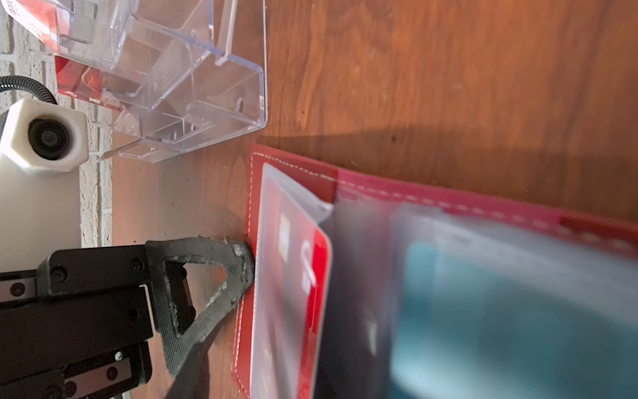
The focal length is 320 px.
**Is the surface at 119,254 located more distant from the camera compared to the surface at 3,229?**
Yep.

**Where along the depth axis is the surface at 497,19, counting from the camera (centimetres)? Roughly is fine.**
7 centimeters.

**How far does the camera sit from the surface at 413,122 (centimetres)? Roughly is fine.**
8 centimeters.

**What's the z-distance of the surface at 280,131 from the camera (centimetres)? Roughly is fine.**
12 centimeters.

